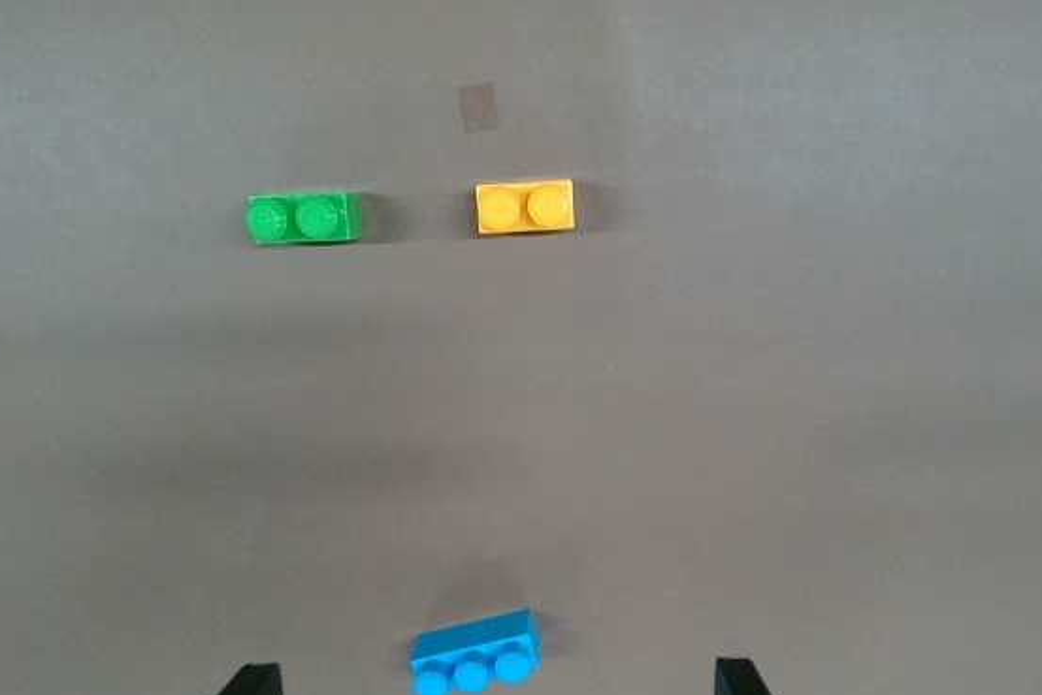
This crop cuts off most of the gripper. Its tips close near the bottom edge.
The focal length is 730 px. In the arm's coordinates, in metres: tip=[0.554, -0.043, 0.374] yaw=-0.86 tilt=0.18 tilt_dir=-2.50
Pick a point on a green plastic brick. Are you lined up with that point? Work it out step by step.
Green plastic brick: pixel (306, 215)
Going straight down, the gripper lands at: (541, 342)
Gap right in the image: about -0.147 m
Gap up in the image: about 0.095 m
Image right, in the arm's axes = (cos(yaw), sin(yaw)) = (cos(-0.86), sin(-0.86)) = (0.652, -0.758)
Image up, in the arm's axes = (-sin(yaw), cos(yaw)) = (0.758, 0.652)
Move = gap right * image right + gap up * image up = -0.147 * (0.652, -0.758) + 0.095 * (0.758, 0.652) = (-0.024, 0.173) m
New position = tip + move = (0.554, -0.043) + (-0.024, 0.173) = (0.530, 0.130) m
Distance to move = sqrt((-0.024)^2 + 0.173^2) = 0.175 m
Lined up (within 0.02 m)? 0.175 >= 0.02, so no
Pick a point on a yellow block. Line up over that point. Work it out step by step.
Yellow block: pixel (507, 206)
Going straight down, the gripper lands at: (541, 342)
Gap right in the image: about -0.019 m
Gap up in the image: about 0.098 m
Image right, in the arm's axes = (cos(yaw), sin(yaw)) = (cos(-0.86), sin(-0.86)) = (0.652, -0.758)
Image up, in the arm's axes = (-sin(yaw), cos(yaw)) = (0.758, 0.652)
Move = gap right * image right + gap up * image up = -0.019 * (0.652, -0.758) + 0.098 * (0.758, 0.652) = (0.062, 0.078) m
New position = tip + move = (0.554, -0.043) + (0.062, 0.078) = (0.616, 0.035) m
Distance to move = sqrt(0.062^2 + 0.078^2) = 0.100 m
Lined up to begin with (within 0.02 m)? 0.100 >= 0.02, so no
